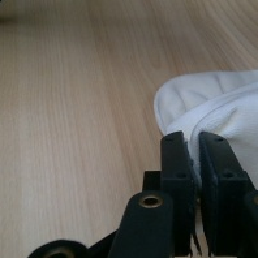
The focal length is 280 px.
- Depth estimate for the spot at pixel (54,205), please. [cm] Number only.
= 16.6
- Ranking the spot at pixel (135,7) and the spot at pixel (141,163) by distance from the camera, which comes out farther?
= spot at pixel (135,7)
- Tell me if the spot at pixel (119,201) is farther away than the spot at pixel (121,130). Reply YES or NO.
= NO
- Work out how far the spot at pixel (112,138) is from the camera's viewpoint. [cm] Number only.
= 18.9
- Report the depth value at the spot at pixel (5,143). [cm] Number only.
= 18.9
